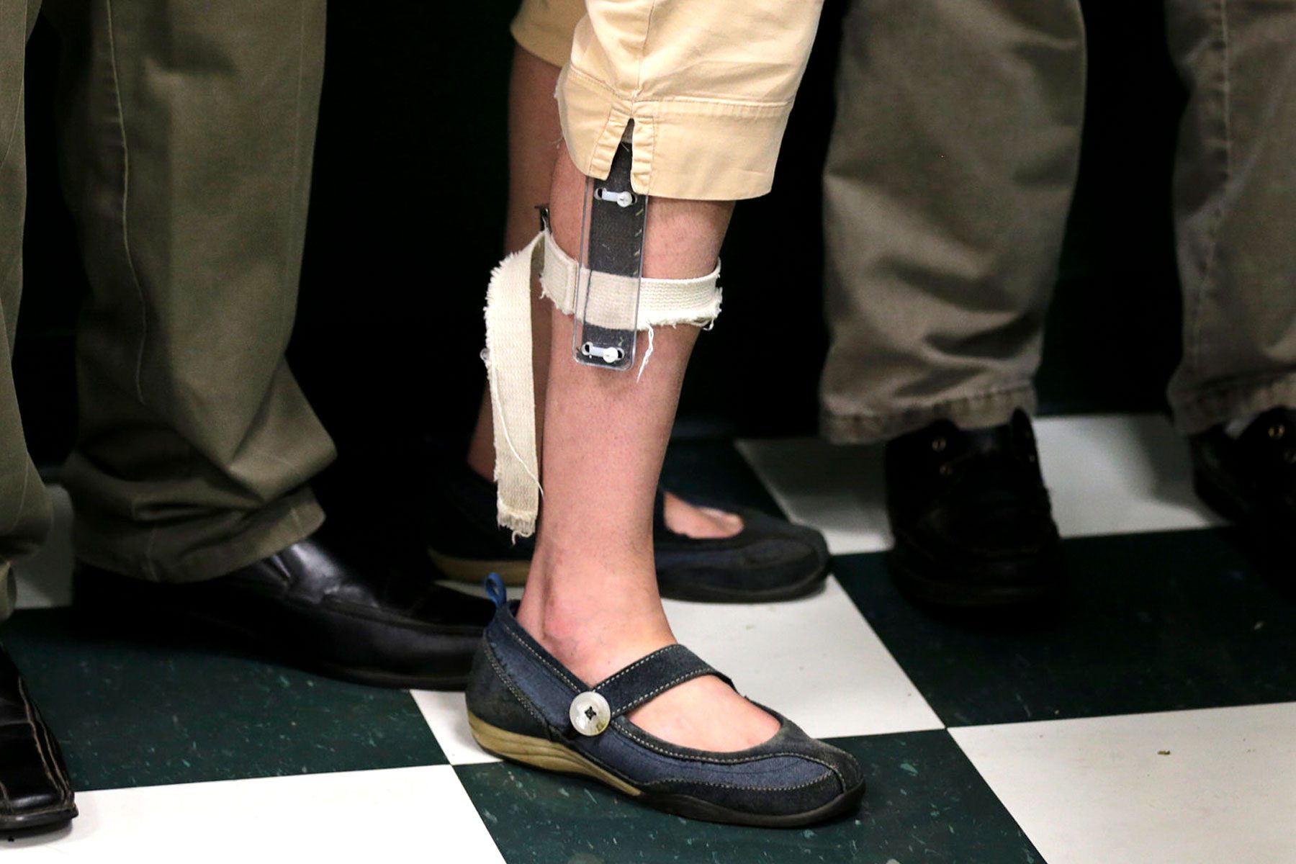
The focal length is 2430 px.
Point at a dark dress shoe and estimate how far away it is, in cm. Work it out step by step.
Location: (319, 613)
Endpoints: (74, 582), (482, 628)
Apparent size = √((482 - 74)² + (628 - 582)²) = 411 px
Physical size ≈ 26.4 cm
Distance from the camera = focal length · physical size / apparent size = 2430 · 26.4 / 411 = 156.1 cm
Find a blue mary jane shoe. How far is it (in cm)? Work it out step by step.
Location: (635, 757)
Endpoints: (472, 675), (853, 807)
Apparent size = √((853 - 472)² + (807 - 675)²) = 403 px
Physical size ≈ 23.6 cm
Distance from the camera = focal length · physical size / apparent size = 2430 · 23.6 / 403 = 142.3 cm
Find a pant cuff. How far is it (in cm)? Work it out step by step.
Location: (197, 541)
Endpoints: (78, 557), (322, 523)
Apparent size = √((322 - 78)² + (557 - 523)²) = 246 px
Physical size ≈ 15.8 cm
Distance from the camera = focal length · physical size / apparent size = 2430 · 15.8 / 246 = 156.1 cm
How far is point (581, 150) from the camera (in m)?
1.347
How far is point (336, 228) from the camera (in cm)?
184.8
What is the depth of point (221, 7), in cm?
141.1
